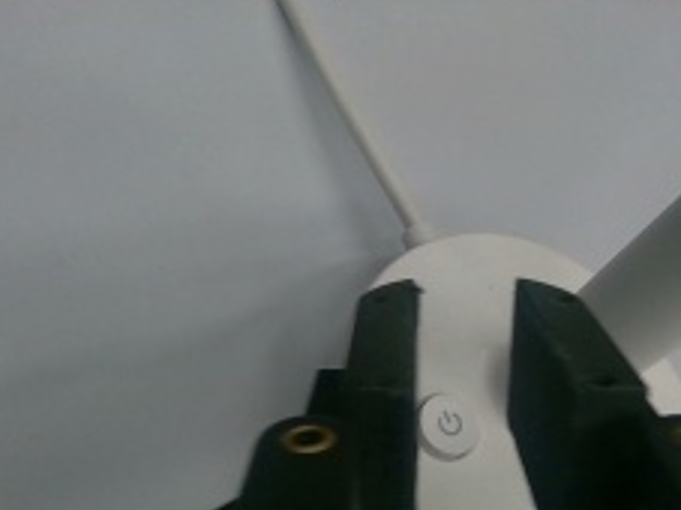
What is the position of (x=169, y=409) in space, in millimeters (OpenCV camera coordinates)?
(-44, 40, 172)

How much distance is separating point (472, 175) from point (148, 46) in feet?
0.408

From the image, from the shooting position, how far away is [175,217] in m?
0.204

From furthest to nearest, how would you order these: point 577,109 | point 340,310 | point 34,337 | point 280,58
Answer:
1. point 577,109
2. point 280,58
3. point 340,310
4. point 34,337

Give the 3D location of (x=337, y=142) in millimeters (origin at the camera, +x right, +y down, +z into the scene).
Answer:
(0, -40, 237)

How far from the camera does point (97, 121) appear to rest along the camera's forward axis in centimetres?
21.6

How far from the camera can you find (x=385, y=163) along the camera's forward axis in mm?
223

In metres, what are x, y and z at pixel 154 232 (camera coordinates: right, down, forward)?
(-0.054, -0.006, 0.199)

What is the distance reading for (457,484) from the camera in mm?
145

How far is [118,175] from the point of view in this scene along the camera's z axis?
0.207m

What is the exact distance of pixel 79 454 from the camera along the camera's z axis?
0.530 feet

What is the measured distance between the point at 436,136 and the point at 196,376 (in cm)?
13.2

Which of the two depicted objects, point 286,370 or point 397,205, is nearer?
point 286,370

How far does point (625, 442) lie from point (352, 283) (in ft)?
0.450

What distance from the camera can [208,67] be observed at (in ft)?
0.789

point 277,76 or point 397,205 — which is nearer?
point 397,205

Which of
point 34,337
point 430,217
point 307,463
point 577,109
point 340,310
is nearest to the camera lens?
point 307,463

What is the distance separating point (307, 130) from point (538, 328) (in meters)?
0.160

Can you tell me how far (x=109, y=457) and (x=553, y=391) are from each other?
12.0cm

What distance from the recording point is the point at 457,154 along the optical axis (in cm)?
25.1

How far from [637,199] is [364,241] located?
0.419ft

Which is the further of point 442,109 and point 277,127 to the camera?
point 442,109

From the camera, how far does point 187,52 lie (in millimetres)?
242
